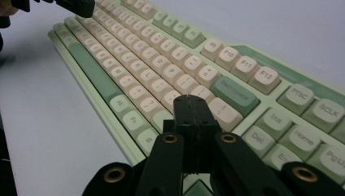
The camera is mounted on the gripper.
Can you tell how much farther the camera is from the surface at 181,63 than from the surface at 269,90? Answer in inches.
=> 1.2 inches.
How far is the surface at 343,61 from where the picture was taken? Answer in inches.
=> 7.2 inches.
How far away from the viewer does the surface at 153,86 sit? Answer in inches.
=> 6.4 inches.
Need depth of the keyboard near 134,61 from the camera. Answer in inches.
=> 7.4 inches.
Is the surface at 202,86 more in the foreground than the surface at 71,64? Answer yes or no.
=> Yes.
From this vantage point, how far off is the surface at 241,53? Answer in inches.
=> 6.6 inches.
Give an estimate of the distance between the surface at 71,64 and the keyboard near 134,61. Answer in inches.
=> 3.3 inches.
